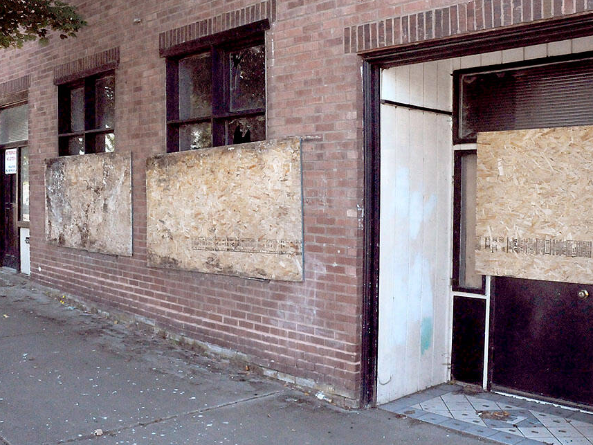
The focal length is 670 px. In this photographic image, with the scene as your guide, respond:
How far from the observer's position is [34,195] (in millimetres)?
9456

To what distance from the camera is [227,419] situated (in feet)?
16.1

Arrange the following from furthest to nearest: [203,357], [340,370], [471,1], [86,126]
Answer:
[86,126], [203,357], [340,370], [471,1]

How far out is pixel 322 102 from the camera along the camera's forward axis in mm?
5400

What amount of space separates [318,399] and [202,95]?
10.7 feet

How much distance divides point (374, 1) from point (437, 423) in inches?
124

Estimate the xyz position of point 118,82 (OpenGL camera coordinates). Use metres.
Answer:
(-2.05, 1.62, -7.64)

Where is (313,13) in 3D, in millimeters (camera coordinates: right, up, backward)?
(139, 1703, -5473)

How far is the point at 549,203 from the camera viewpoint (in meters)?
5.24

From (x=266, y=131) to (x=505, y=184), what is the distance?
2029 mm

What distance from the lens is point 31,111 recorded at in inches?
369

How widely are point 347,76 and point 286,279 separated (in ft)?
5.74

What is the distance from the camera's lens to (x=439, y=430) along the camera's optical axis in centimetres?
488

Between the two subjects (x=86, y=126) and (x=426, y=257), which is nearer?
(x=426, y=257)

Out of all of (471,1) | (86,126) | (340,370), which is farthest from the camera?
(86,126)

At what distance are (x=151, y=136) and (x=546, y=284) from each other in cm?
420

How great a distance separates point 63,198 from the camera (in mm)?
8633

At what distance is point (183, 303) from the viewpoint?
22.6ft

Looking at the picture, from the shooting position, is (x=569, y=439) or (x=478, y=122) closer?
(x=569, y=439)

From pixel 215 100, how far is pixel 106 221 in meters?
2.30

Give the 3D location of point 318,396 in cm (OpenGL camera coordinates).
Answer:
(18, -140, -546)

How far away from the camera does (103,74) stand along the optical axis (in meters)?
8.08
